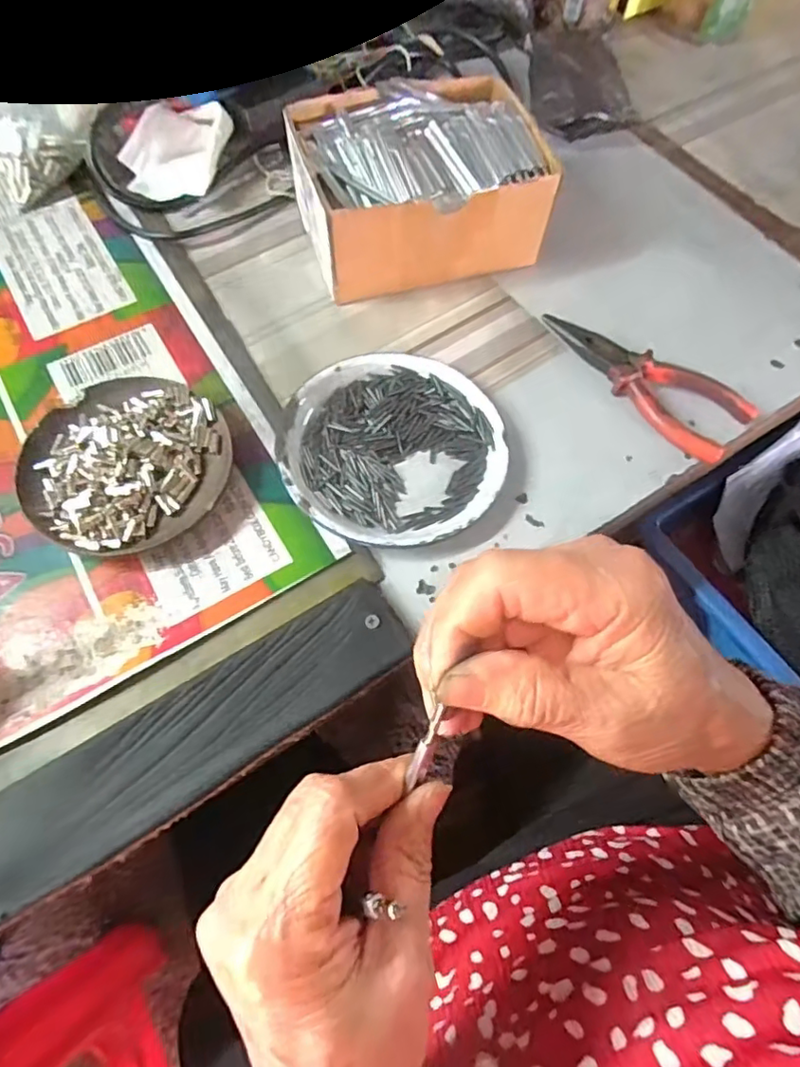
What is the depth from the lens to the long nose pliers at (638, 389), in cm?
38.7
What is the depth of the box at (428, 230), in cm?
41.6
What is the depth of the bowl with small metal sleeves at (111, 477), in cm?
33.4
